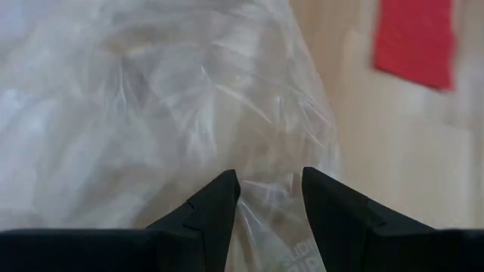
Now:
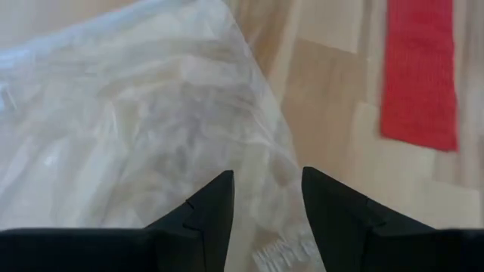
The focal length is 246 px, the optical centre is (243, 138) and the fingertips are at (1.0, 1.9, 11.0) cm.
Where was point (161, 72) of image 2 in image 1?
out of view
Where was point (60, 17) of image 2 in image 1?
out of view
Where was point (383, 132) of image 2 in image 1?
[376, 65]
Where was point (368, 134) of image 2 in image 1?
[361, 67]
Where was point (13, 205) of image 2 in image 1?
out of view
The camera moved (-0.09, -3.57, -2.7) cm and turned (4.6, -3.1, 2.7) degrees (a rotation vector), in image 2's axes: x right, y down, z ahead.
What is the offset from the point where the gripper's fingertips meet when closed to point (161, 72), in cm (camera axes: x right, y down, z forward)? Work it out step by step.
In image 1: out of view, so can't triangulate
Depth ≈ 15.1 cm
Right of the camera = (x − centre x) × depth ÷ focal length = (161 − 243) × 15.1 ÷ 246 = -5.0 cm
Down from the camera = (y − centre y) × depth ÷ focal length = (72 − 138) × 15.1 ÷ 246 = -4.1 cm
Offset = (right, down, depth) − fingertips = (-5.0, -4.1, 15.1) − (1.0, 1.9, 11.0) = (-6.0, -6.0, 4.1) cm
Is that point where the fingertips would close? no
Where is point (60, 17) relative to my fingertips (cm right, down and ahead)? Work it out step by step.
In image 1: out of view, so can't triangulate
Depth ≈ 15.5 cm
Right of the camera ≈ -11.7 cm
Down from the camera ≈ -7.7 cm
Offset = (right, down, depth) − fingertips = (-11.7, -7.7, 15.5) − (1.0, 1.9, 11.0) = (-12.7, -9.6, 4.5) cm
Is that point where the fingertips would close? no
